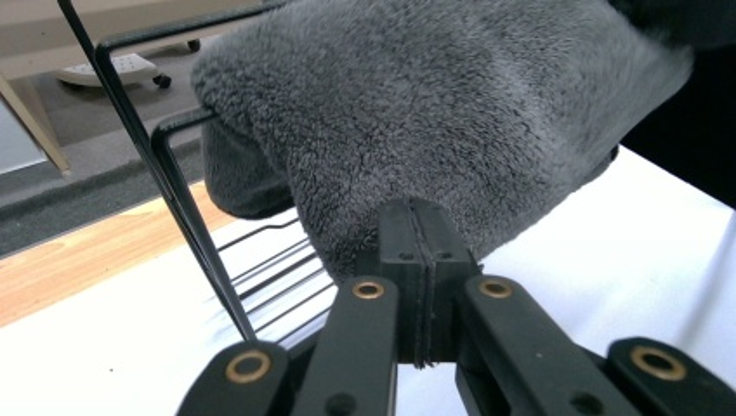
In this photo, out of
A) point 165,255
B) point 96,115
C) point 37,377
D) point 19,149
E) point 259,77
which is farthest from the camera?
point 96,115

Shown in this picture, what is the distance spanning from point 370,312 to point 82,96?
1961 millimetres

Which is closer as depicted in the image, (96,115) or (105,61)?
(105,61)

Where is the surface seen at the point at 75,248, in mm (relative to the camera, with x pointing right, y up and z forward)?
(-302, -42, 385)

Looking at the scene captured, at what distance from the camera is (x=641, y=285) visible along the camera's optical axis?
1.282 feet

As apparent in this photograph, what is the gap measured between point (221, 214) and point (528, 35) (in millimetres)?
372

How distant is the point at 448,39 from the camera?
0.425ft

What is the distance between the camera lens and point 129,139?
1398mm

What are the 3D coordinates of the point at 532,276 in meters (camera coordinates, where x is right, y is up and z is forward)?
(0.169, -0.071, 0.388)

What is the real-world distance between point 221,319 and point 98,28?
1.196m

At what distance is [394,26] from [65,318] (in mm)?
368

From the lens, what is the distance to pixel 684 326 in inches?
14.26

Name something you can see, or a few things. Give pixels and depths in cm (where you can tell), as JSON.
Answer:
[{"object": "grey fleece sock", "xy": [434, 113], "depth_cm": 12.9}, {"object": "black wire rack", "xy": [177, 186]}]

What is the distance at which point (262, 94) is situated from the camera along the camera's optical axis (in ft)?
0.375

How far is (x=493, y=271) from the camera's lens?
1.271 feet

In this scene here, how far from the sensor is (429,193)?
0.382ft

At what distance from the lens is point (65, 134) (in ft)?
4.560

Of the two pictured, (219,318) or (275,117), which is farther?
(219,318)
